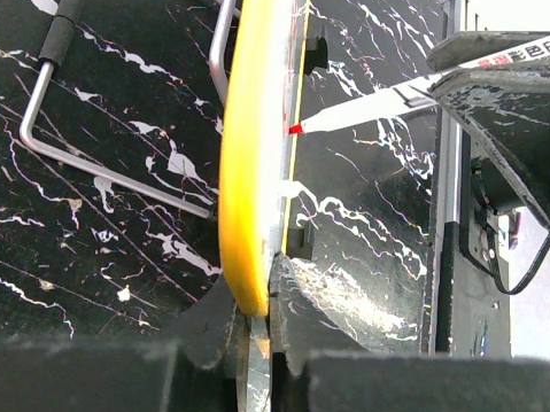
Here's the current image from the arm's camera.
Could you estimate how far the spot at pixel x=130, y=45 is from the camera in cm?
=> Looks like 25.1 cm.
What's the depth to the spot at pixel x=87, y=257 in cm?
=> Depth: 20.7 cm.
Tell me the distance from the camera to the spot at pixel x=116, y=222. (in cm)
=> 22.1 cm or so.
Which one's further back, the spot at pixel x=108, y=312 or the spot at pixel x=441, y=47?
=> Looks like the spot at pixel x=108, y=312.
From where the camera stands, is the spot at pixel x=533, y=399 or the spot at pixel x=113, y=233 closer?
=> The spot at pixel x=533, y=399 is nearer the lens.
